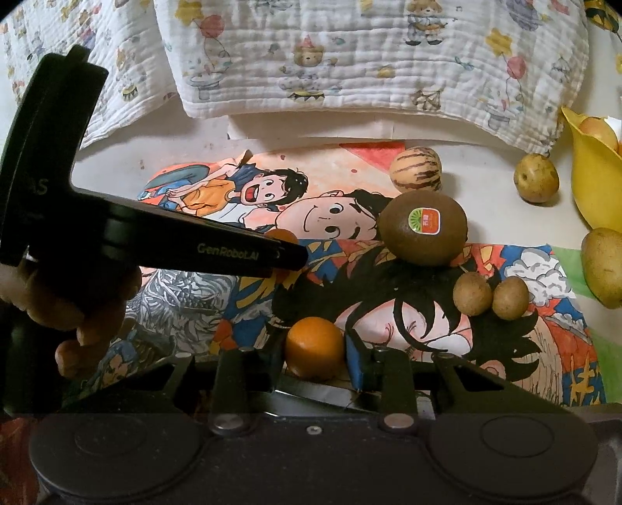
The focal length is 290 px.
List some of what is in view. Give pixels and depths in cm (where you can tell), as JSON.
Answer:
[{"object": "striped melon", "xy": [415, 170], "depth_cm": 23.7}, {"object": "yellow bowl", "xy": [594, 187]}, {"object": "sticker", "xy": [423, 229], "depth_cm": 17.5}]

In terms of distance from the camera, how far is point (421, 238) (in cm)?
17.6

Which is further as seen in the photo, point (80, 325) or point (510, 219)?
point (510, 219)

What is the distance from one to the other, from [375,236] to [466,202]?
10.9cm

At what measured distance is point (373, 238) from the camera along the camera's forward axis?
0.772 feet

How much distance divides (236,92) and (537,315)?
324 mm

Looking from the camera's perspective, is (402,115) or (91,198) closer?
(91,198)

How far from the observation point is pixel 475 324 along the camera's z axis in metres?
0.163

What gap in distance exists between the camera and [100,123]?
334mm

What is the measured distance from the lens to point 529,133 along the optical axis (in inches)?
8.85

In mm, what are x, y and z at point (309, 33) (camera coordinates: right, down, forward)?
(-5, -228, 216)

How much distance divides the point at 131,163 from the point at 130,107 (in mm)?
138

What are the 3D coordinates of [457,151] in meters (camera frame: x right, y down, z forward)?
(0.169, -0.138, 0.295)

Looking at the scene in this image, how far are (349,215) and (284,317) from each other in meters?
0.118

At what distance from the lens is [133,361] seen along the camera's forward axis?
0.567ft

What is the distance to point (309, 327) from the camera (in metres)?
0.130

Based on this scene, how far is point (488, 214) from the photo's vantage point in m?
0.237

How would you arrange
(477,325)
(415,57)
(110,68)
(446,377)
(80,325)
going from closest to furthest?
1. (446,377)
2. (80,325)
3. (477,325)
4. (415,57)
5. (110,68)
